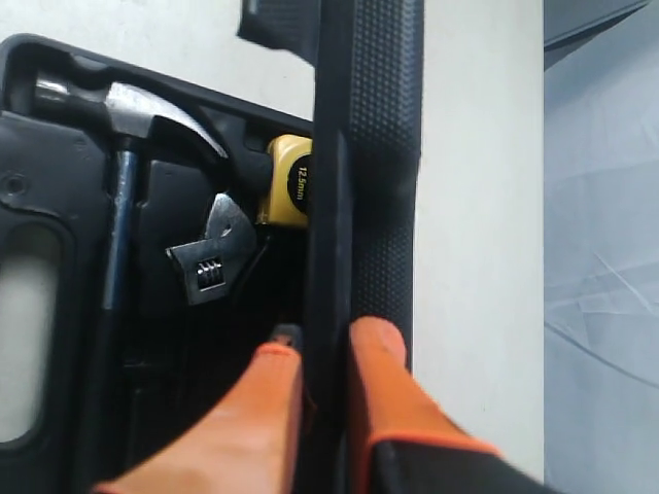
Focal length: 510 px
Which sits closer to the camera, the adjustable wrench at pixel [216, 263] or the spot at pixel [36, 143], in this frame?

The spot at pixel [36, 143] is nearer the lens.

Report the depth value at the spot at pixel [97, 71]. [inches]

It's 9.9 in away.

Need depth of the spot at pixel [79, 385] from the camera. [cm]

The spot at pixel [79, 385] sits about 23.1 cm away.

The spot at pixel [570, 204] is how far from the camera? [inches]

Depth: 24.7 in.

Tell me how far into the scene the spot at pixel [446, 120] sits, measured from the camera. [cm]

The spot at pixel [446, 120] sits about 46.7 cm away.

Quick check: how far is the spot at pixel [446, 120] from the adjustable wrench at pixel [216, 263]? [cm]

Straight line: 28.4 cm.

